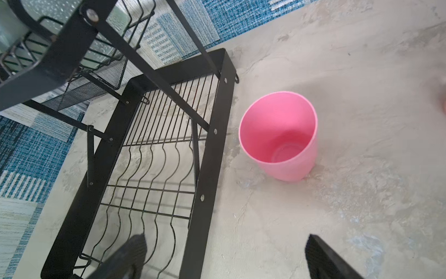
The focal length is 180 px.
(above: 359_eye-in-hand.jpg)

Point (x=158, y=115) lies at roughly 18 inches from the camera.
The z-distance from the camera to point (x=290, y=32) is 15 inches.
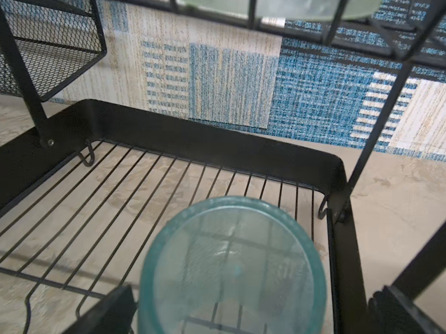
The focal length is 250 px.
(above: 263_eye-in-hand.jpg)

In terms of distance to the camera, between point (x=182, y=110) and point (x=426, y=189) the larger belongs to point (x=182, y=110).
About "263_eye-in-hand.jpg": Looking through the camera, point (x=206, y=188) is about 11 inches away.
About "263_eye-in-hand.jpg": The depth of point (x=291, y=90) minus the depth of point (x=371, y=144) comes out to 9 inches.
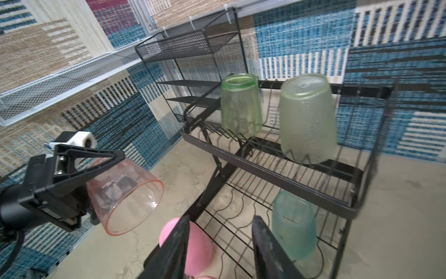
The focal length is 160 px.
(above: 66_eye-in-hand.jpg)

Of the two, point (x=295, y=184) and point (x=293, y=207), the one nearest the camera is point (x=295, y=184).
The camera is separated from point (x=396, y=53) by 12 inches.
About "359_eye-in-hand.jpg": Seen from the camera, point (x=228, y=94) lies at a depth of 13 inches.
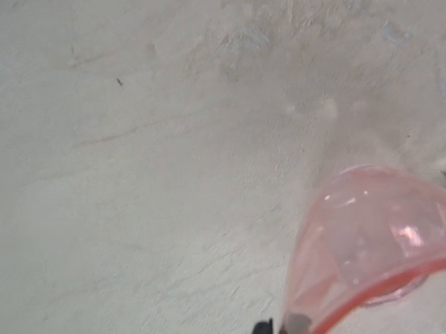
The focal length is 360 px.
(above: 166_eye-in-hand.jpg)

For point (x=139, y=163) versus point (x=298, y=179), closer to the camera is point (x=298, y=179).
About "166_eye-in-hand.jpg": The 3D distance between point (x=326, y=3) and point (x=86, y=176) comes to 6 inches.
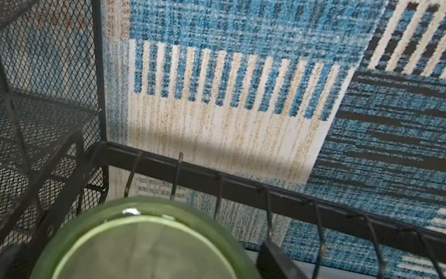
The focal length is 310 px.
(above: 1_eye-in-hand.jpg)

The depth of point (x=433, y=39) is 12 inches.
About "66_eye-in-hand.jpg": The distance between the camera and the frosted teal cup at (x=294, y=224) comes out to 9 inches.
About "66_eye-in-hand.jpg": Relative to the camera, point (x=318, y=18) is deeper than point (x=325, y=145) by 6 inches.
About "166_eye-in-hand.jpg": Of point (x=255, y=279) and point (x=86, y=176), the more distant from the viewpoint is point (x=86, y=176).
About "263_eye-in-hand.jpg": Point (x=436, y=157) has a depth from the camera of 16 inches.
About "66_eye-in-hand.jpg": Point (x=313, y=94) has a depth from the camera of 7 inches.
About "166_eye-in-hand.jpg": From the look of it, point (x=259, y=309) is 7 inches from the camera.
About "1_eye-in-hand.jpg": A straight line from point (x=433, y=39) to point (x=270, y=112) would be 6 inches long.
